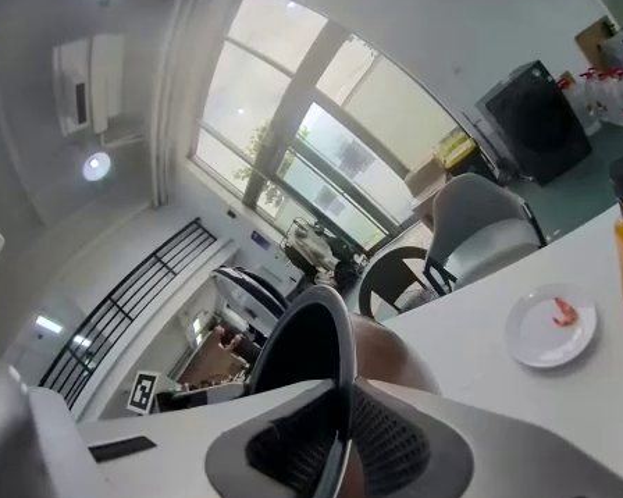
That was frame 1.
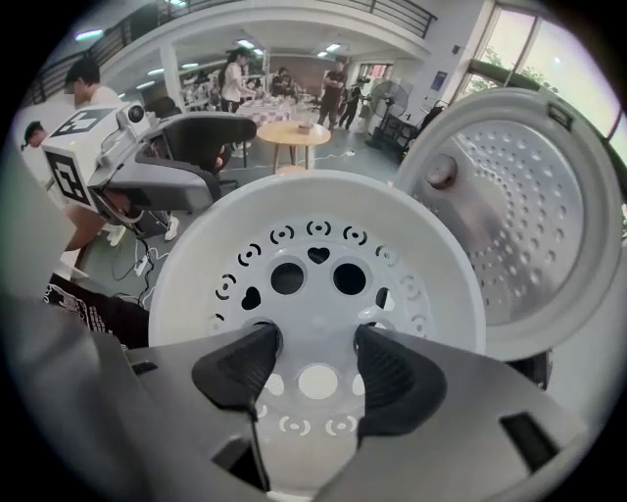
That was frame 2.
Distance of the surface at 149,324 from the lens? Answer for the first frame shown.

12.7 feet, roughly.

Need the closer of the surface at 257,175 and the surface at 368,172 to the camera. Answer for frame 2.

The surface at 257,175, by the look of it.

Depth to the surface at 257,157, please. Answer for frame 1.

Around 13.7 feet.

